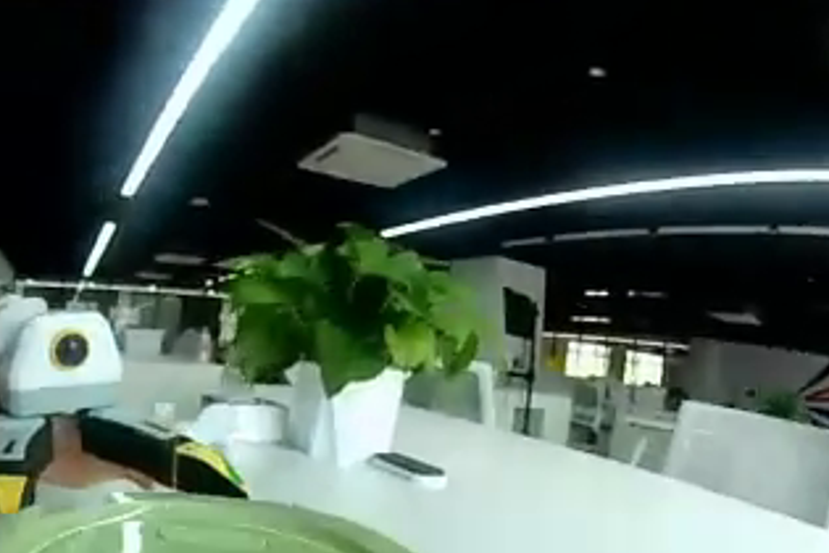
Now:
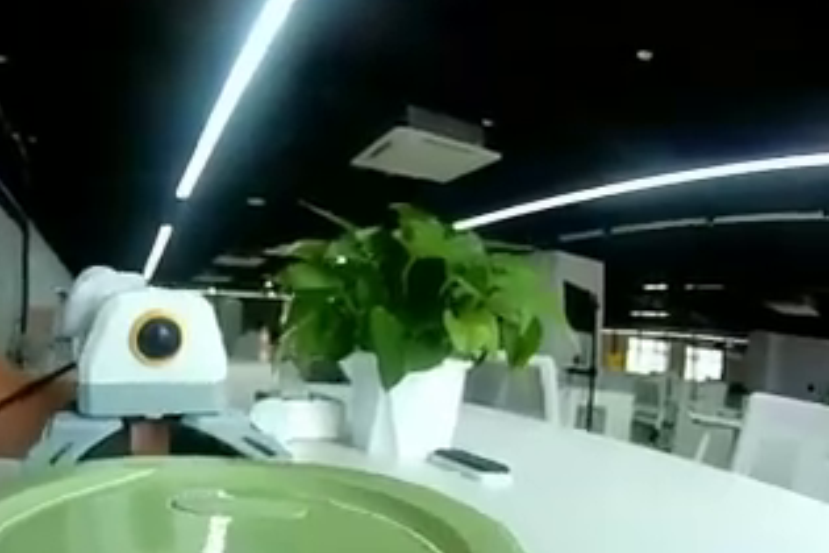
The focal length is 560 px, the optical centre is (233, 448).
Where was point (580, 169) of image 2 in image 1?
[526, 179]
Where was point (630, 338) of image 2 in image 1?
[570, 342]
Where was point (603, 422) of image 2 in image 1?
[541, 424]
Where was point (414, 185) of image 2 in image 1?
[360, 190]
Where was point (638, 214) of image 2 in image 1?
[581, 223]
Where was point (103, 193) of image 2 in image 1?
[50, 190]
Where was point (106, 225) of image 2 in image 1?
[50, 221]
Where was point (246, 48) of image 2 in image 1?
[199, 53]
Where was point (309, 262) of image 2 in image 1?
[259, 277]
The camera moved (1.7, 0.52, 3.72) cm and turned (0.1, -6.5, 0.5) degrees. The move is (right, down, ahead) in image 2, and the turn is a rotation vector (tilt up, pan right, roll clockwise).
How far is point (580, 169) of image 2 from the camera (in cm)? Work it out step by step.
In image 1: (526, 179)
Lens distortion: too large to triangulate
Depth by eye ≈ 347.7 cm
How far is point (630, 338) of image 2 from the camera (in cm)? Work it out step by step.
In image 1: (570, 342)
Lens distortion: too large to triangulate
Depth by eye ≈ 491.0 cm
